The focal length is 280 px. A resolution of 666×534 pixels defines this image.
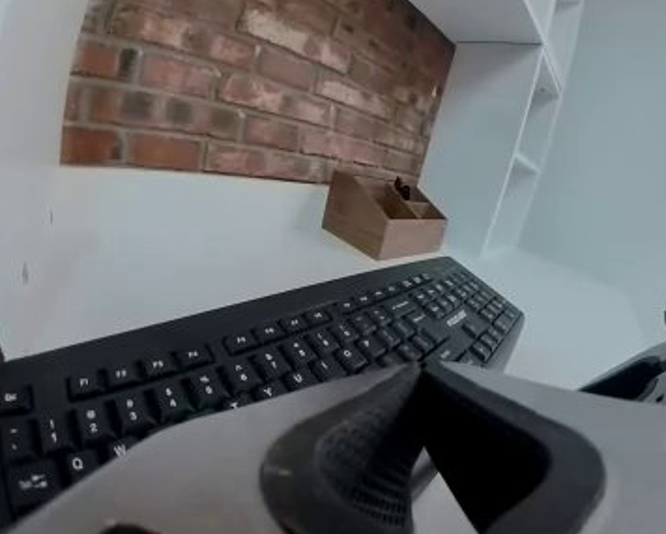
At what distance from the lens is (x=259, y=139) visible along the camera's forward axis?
1.619 ft

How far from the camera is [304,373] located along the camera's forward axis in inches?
6.61

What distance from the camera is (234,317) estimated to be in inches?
7.33

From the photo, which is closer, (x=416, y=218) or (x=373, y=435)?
(x=373, y=435)

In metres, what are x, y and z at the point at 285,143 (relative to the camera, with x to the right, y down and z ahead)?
(-0.100, -0.233, 0.525)

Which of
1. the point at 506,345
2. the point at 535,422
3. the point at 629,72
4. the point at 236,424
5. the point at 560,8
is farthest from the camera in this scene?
the point at 560,8

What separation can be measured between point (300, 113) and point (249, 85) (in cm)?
11.2

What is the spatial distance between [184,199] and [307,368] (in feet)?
1.100

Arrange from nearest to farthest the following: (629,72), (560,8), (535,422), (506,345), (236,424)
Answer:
1. (535,422)
2. (236,424)
3. (506,345)
4. (629,72)
5. (560,8)

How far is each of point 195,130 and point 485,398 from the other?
513 millimetres

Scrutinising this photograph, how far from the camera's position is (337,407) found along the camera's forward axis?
3.34 inches

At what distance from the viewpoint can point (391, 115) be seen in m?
0.633

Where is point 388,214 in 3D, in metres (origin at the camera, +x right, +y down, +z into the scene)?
(0.106, -0.103, 0.541)

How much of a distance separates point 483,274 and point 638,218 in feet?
1.797

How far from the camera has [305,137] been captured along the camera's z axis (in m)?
0.542

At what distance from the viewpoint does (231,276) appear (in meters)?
0.343

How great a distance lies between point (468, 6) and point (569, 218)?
632mm

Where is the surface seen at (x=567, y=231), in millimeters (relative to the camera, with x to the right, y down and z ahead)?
(668, -87, 626)

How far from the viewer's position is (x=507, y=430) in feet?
0.201

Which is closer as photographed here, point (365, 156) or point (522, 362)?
point (522, 362)

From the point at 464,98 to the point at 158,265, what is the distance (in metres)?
0.674

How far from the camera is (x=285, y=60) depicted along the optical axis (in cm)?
44.1
